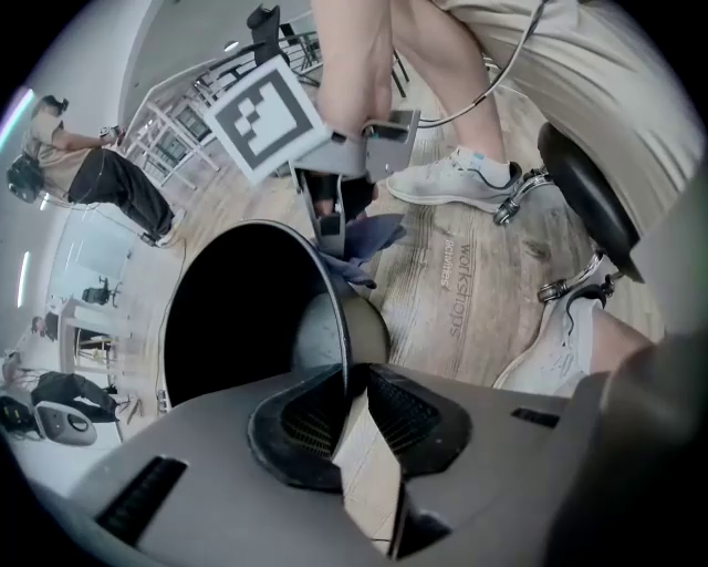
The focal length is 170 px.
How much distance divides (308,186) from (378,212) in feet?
1.026

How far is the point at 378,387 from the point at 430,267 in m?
0.299

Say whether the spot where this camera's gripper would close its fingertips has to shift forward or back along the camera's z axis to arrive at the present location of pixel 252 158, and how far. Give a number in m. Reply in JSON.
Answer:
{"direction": "back", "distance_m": 0.022}

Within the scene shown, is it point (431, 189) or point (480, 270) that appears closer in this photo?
point (480, 270)

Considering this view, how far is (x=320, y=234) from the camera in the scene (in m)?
0.161

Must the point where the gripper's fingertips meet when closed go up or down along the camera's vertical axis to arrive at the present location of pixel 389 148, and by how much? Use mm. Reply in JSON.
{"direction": "up", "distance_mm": 172}

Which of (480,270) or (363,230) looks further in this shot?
(480,270)

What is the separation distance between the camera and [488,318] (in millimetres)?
274

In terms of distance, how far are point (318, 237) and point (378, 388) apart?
0.142 metres

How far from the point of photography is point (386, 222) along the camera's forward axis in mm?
204

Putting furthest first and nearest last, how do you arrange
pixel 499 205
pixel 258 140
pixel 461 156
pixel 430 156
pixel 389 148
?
pixel 430 156, pixel 499 205, pixel 461 156, pixel 389 148, pixel 258 140

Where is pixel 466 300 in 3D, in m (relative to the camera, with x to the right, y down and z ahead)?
(0.219, 0.035, 0.296)

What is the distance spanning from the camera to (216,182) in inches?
31.76

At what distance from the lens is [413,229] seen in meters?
0.365

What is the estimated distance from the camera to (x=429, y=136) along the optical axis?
1.473ft

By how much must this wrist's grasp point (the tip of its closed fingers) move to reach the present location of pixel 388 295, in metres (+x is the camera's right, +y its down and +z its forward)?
(0.060, -0.029, 0.228)

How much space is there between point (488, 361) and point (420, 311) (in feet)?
0.547

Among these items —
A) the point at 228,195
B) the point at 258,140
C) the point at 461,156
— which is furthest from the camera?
the point at 228,195

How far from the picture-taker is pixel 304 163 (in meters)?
0.101

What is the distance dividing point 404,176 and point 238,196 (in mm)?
727

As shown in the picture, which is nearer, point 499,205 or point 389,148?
point 389,148

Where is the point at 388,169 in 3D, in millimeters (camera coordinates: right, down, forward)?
(31, -106, 137)

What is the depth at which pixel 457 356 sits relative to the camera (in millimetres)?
271

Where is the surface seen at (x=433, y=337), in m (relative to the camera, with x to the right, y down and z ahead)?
(0.148, 0.103, 0.294)

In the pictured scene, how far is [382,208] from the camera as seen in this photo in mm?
402

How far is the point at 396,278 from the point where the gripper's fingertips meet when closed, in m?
0.254

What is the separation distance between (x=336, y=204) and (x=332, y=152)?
0.051 meters
